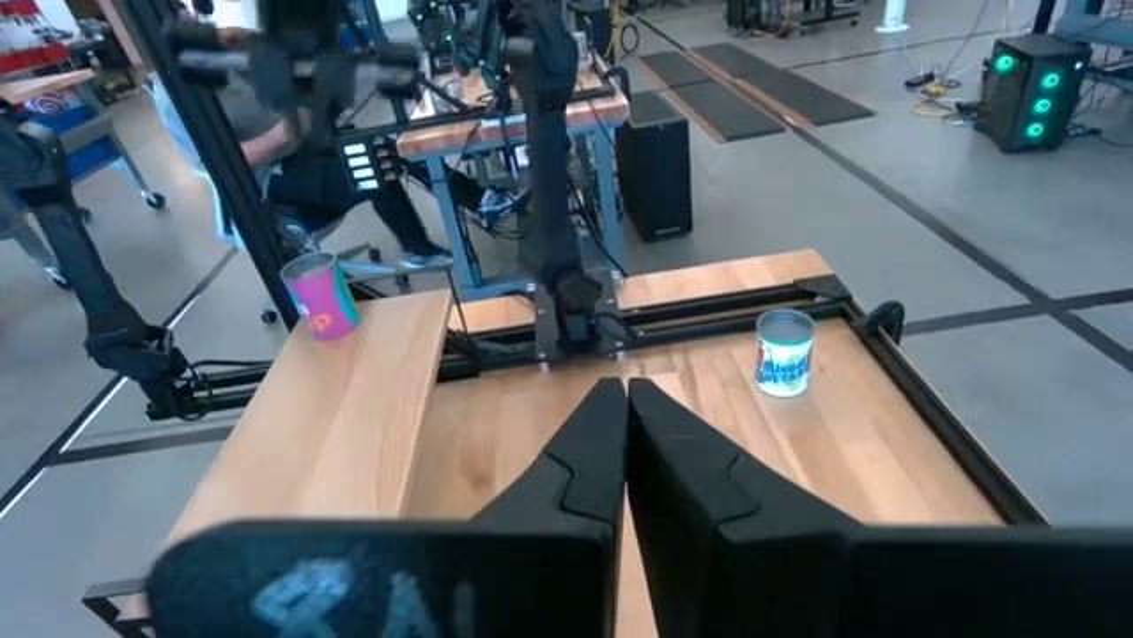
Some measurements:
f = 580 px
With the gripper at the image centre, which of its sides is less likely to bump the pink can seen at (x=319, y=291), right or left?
right
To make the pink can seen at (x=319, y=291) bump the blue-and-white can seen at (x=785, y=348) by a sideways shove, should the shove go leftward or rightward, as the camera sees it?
rightward
